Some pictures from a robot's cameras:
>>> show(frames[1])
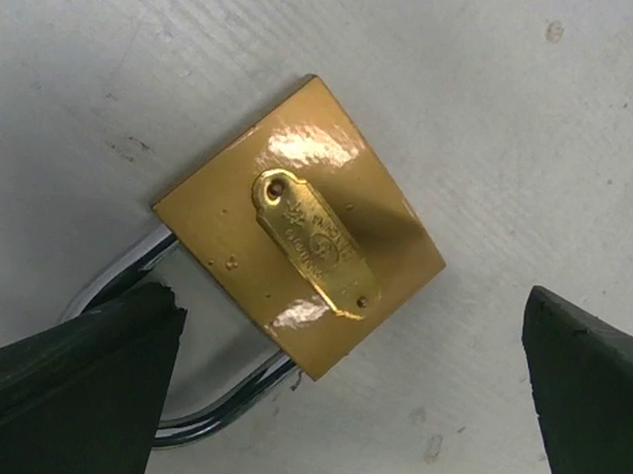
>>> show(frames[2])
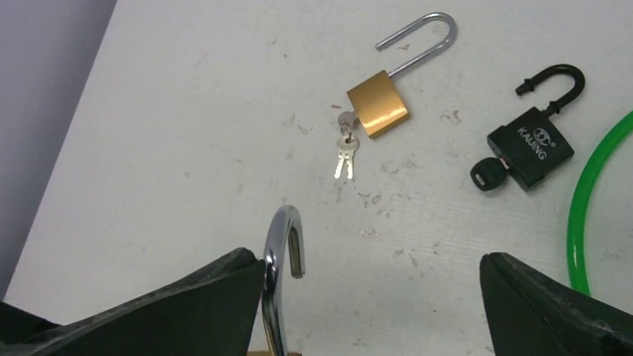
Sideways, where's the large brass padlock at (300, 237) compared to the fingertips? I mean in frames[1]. Close to 0.011 metres to the left.
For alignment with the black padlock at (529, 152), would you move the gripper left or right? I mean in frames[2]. Right!
